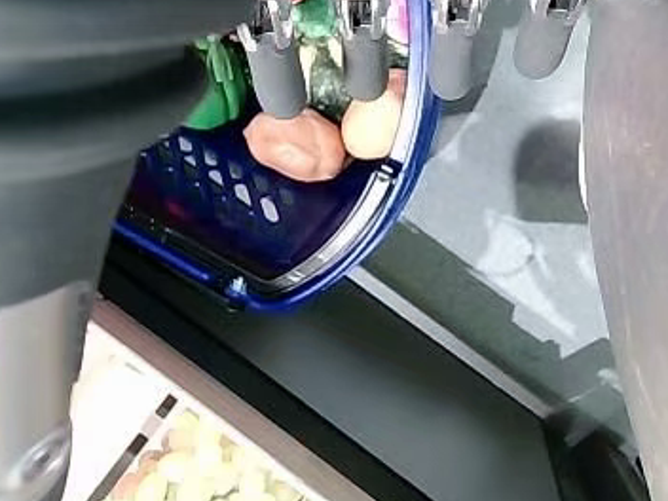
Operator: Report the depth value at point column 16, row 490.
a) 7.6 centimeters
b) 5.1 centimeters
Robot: a
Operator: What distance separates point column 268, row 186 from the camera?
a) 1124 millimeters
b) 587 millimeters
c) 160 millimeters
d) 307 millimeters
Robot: b
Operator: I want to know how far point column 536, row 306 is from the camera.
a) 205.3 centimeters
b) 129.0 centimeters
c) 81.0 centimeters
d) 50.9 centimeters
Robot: c
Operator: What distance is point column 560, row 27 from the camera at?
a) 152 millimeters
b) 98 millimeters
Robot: a
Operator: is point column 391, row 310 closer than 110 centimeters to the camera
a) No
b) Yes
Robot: b
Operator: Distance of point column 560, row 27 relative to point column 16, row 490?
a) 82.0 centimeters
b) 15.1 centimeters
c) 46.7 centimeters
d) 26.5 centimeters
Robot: b
